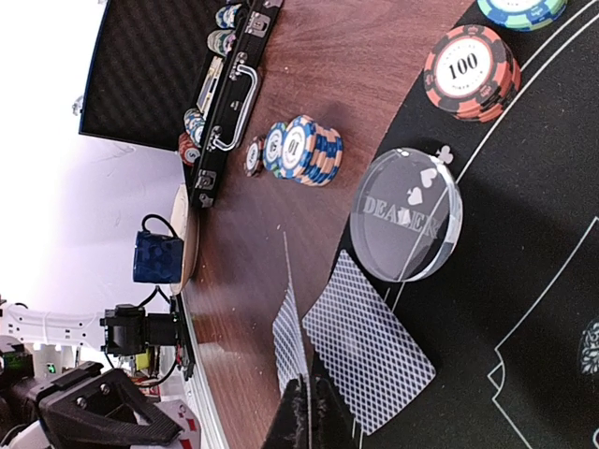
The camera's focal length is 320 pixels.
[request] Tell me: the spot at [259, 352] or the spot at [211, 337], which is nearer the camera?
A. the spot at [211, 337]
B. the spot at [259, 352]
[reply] B
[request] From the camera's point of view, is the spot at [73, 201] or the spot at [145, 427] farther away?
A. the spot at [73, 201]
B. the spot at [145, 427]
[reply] A
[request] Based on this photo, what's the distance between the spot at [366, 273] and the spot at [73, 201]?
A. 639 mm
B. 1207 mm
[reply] A
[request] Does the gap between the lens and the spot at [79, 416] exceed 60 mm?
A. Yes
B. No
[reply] A
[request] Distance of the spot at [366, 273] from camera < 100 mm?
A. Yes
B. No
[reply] B
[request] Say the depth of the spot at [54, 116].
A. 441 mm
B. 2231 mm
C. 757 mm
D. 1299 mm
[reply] A
